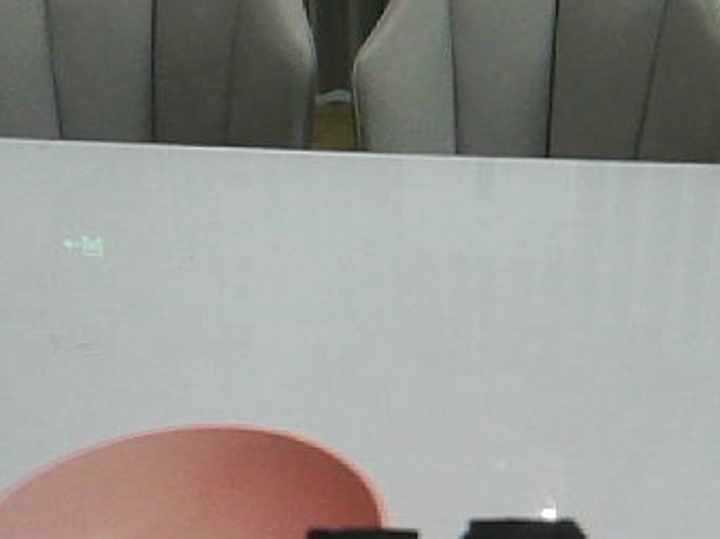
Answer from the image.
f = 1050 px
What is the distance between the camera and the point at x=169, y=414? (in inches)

20 in

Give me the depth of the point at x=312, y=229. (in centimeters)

75 cm

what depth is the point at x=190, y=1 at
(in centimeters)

141 cm

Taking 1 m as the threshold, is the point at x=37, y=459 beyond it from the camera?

no

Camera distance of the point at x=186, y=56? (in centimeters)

142 cm

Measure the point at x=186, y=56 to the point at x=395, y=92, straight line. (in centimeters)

32 cm

